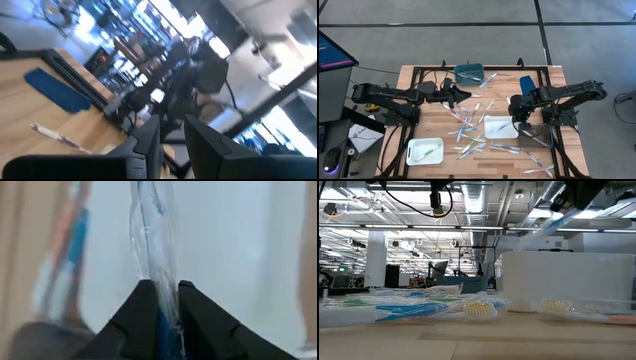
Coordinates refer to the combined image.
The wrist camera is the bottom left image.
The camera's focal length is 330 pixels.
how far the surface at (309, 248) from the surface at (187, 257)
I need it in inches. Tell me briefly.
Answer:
The distance separating the surface at (309, 248) and the surface at (187, 257) is roughly 3.8 inches.
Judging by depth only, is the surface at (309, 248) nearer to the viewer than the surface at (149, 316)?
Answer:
no
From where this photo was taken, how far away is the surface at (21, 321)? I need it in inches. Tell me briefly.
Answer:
The distance between the lens and the surface at (21, 321) is 12.3 inches.
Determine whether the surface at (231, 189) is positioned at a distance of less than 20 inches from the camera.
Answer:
yes
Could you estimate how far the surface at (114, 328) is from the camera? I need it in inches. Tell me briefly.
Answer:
The camera sees the surface at (114, 328) at a depth of 2.9 inches.
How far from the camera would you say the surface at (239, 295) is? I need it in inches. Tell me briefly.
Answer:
In camera coordinates, the surface at (239, 295) has a depth of 10.9 inches.
